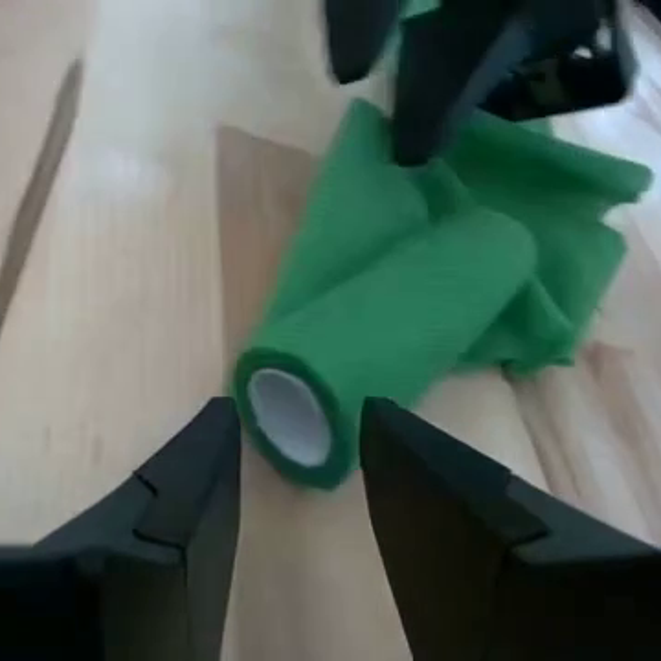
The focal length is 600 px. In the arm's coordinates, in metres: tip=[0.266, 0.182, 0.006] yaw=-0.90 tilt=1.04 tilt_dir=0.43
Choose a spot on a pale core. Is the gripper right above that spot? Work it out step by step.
Pale core: at (291, 421)
Going straight down, the gripper lands at: (255, 477)
Error right in the picture ≈ 0.004 m
Error up in the picture ≈ 0.008 m
Picture right, in the arm's axes = (cos(yaw), sin(yaw)) = (cos(-0.90), sin(-0.90)) = (0.622, -0.783)
Picture up, in the arm's axes = (-sin(yaw), cos(yaw)) = (0.783, 0.622)
Move = error right × picture right + error up × picture up = 0.004 × (0.622, -0.783) + 0.008 × (0.783, 0.622) = (0.009, 0.002) m
Target = tip + move = (0.266, 0.182) + (0.009, 0.002) = (0.275, 0.184) m
Length of the move = √(0.009² + 0.002²) = 0.009 m
Lined up (within 0.02 m)? 0.009 < 0.02, so yes
